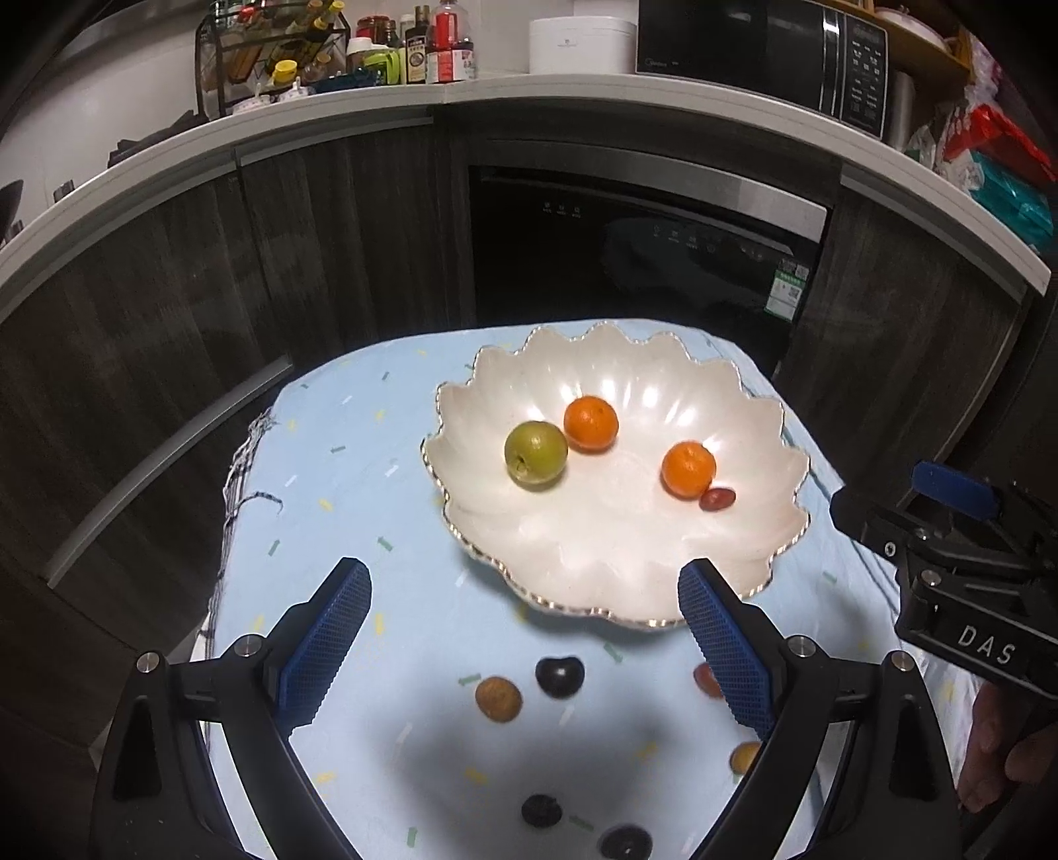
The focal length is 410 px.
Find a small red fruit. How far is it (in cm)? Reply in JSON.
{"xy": [717, 499], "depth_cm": 28.7}
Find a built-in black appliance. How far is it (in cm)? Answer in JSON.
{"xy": [649, 251], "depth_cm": 52.9}
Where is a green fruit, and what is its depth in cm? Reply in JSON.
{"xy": [535, 456], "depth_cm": 29.0}
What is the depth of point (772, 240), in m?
0.403
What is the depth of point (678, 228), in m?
0.476
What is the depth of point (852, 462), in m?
0.489
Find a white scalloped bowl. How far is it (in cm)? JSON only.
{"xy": [760, 423], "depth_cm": 30.0}
